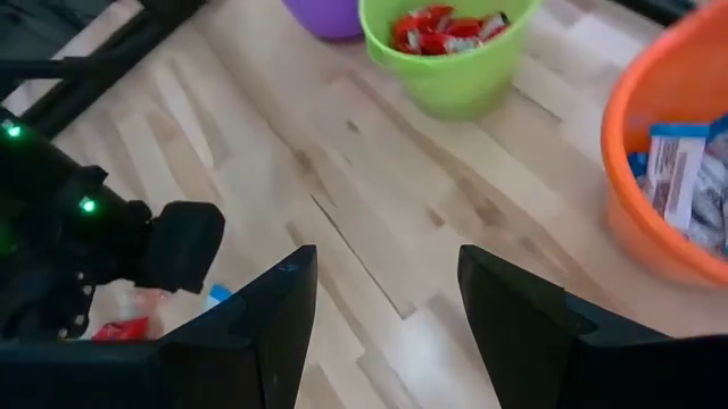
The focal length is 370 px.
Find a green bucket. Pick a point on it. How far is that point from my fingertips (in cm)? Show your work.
Where the fingertips would meet: pixel (398, 266), depth ≈ 10.9 cm
Green bucket: pixel (458, 83), depth ≈ 30.2 cm
Forward = object depth − fingertip depth = 30.2 − 10.9 = 19.3 cm
Right of the fingertips ≈ 6.8 cm
Down from the fingertips ≈ -11.6 cm
Straight-line distance = √(forward² + right² + down²) = √(19.3² + 6.8² + (-11.6)²) = 23.5 cm
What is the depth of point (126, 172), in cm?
51.3
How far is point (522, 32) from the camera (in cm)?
27.4
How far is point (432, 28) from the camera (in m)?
0.36
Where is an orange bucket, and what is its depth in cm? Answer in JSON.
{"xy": [671, 90], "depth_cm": 24.4}
